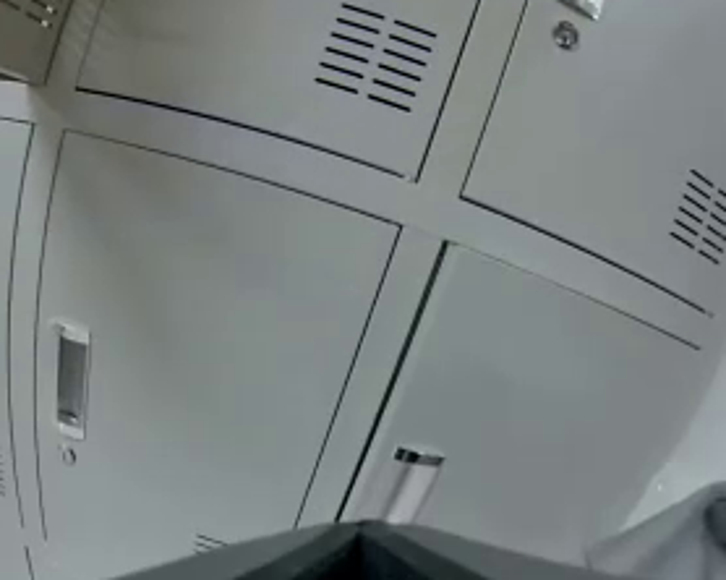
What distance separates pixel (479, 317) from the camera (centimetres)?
26 centimetres.
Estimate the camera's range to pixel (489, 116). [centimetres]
25 centimetres.
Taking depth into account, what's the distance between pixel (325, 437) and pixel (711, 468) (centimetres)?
38 centimetres.
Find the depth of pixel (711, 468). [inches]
11 inches.
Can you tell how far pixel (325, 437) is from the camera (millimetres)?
288 millimetres.
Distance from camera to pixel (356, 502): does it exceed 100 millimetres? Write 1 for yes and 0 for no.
1
